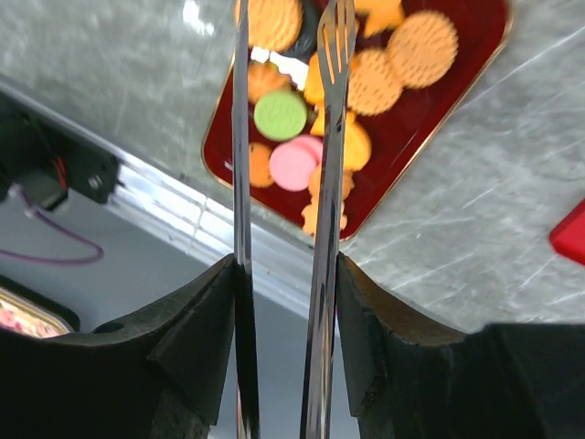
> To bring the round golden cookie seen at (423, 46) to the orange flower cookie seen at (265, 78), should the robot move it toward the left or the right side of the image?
Left
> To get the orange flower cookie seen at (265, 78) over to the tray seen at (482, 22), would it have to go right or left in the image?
Right
